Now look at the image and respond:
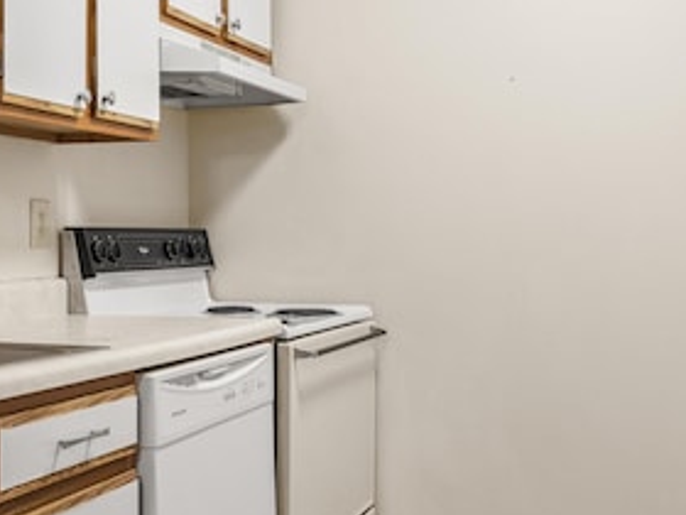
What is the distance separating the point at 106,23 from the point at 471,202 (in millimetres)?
1334

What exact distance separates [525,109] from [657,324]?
2.53 feet

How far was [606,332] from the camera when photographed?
3.21 m

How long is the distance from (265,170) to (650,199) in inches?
49.0

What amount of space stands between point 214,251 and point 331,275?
42 cm

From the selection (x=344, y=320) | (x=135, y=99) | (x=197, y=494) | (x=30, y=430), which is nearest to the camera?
(x=30, y=430)

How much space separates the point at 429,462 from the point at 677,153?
1.23m

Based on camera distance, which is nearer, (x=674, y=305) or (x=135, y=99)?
(x=135, y=99)

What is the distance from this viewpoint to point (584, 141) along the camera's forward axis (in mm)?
3222

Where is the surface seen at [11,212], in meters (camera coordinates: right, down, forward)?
(-0.83, -0.11, 2.67)

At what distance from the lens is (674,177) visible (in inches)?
123

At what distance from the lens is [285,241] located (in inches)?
139

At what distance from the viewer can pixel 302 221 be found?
11.5ft

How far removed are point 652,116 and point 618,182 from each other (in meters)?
0.22

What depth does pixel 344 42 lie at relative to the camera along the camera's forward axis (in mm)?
3464

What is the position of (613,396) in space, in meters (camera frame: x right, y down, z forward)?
(0.82, 0.42, 3.22)

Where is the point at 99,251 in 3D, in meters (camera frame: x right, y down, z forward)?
(-0.66, -0.02, 2.89)

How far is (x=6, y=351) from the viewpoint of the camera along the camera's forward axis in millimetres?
2055

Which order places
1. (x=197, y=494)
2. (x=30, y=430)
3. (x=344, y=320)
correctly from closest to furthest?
(x=30, y=430) < (x=197, y=494) < (x=344, y=320)

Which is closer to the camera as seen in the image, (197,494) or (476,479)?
(197,494)

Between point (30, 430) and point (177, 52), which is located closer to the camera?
point (30, 430)

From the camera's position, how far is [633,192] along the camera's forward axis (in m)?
3.18

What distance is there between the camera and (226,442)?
236 centimetres
